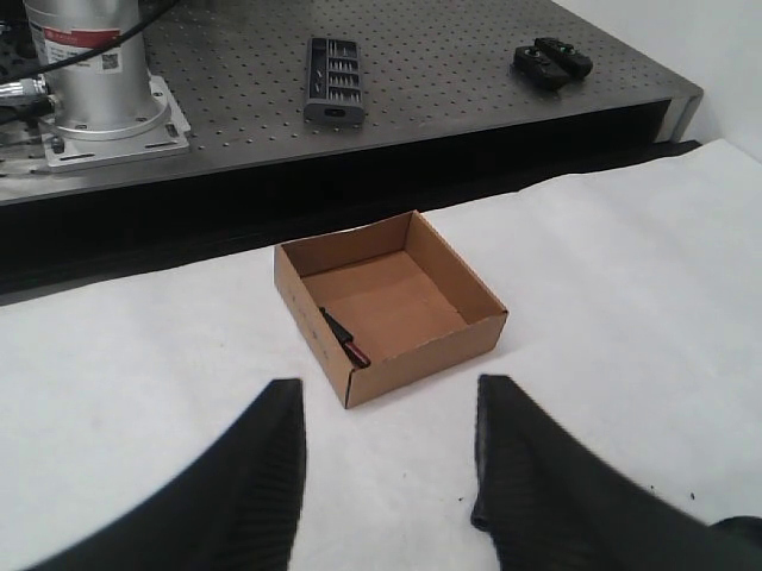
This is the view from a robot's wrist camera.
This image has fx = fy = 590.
**Quick check: the box seen at (x=313, y=307) wider than 7 centimetres?**
yes

**How far into the scene is the box seen at (x=313, y=307), counting from the camera? Reply in plain English.**
In camera coordinates, the box seen at (x=313, y=307) has a depth of 45.7 centimetres.

